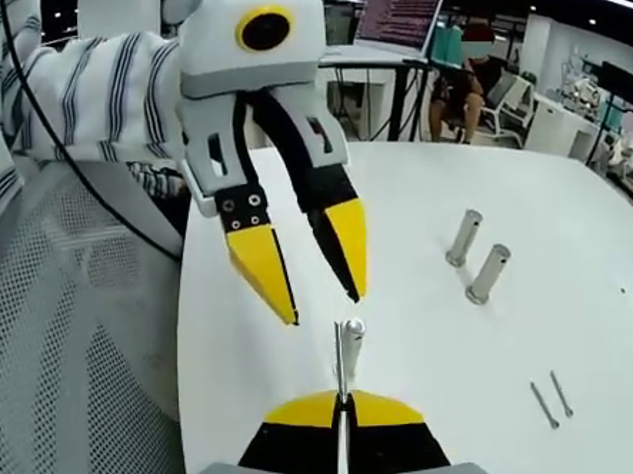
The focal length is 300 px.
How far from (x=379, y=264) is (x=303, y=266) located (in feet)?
0.258

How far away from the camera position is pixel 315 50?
0.453 feet

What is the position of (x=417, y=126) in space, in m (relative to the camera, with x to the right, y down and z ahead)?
(0.711, -0.800, 1.971)

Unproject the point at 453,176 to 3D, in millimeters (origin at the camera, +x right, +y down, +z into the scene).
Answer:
(241, -111, 490)

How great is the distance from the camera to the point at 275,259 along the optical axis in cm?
12.9

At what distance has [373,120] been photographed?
7.008 ft

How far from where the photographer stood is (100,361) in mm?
171

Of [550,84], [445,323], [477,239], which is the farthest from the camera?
[550,84]

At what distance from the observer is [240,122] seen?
15.5 centimetres

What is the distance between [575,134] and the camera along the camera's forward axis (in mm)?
2314

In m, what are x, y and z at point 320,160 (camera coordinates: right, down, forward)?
(0.002, -0.039, 0.152)

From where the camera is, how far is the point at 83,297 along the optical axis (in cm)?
18.3

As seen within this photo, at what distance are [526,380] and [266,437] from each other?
249mm

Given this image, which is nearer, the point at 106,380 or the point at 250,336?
the point at 106,380

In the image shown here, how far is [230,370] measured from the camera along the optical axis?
212mm

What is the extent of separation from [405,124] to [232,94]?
80.72 inches

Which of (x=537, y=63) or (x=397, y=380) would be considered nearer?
(x=397, y=380)

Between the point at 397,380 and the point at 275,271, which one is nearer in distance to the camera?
the point at 275,271

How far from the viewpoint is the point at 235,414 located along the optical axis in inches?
7.25

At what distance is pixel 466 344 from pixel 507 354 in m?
0.045

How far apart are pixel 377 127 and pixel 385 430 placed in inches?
89.50

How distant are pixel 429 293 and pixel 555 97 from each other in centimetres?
567.5

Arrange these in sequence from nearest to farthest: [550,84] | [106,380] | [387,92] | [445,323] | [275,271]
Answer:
[275,271], [106,380], [445,323], [387,92], [550,84]
